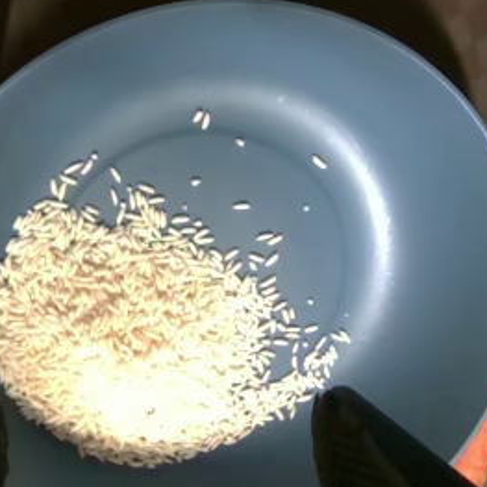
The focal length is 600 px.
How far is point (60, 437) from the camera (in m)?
0.234
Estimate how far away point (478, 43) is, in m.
0.222
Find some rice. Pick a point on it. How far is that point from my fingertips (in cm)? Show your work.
Where the fingertips would meet: at (156, 419), depth: about 9.5 cm
Rice: at (130, 332), depth: about 22.3 cm
Ahead = object depth - fingertip depth = 22.3 - 9.5 = 12.8 cm
Right of the fingertips: about -1.1 cm
Down from the fingertips: about 1.3 cm
Straight-line distance = sqrt(ahead^2 + right^2 + down^2) = sqrt(12.8^2 + (-1.1)^2 + 1.3^2) = 12.9 cm
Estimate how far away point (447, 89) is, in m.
0.173
